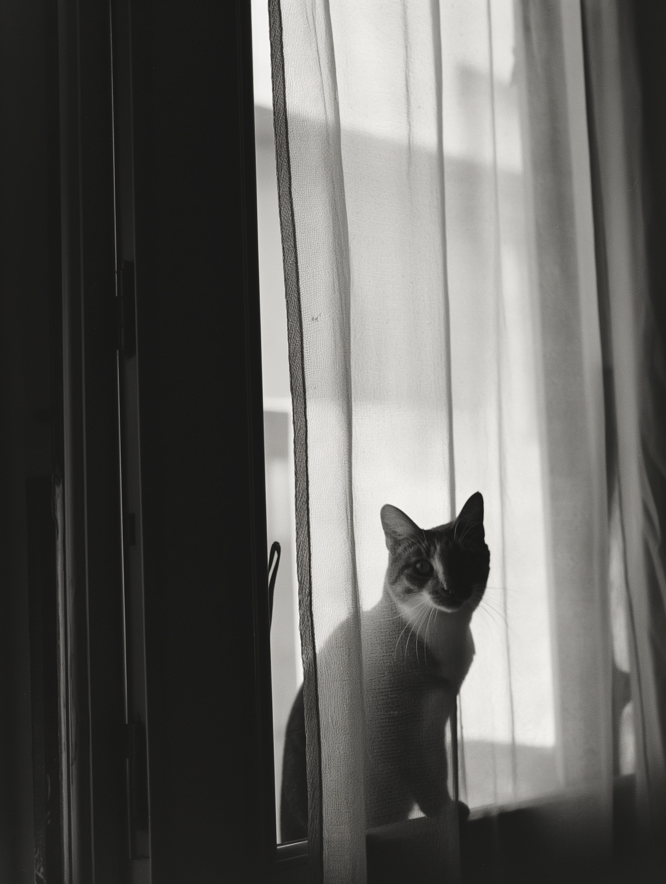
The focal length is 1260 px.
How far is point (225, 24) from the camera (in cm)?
123.3
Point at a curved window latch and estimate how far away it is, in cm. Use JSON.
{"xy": [272, 577], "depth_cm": 121.3}
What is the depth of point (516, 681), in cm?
129.7
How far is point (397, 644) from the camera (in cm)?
119.3
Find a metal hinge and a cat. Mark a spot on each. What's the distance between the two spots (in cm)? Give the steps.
Metal hinge: pixel (126, 310), depth ~ 116.9 cm
Cat: pixel (405, 669), depth ~ 119.2 cm
Difference in the image plane ~ 42.4 cm
Depth difference = 119.2 - 116.9 = 2.3 cm
Total distance = sqrt(difference in the image plane**2 + depth difference**2) = sqrt(42.4**2 + 2.3**2) = 42.5 cm
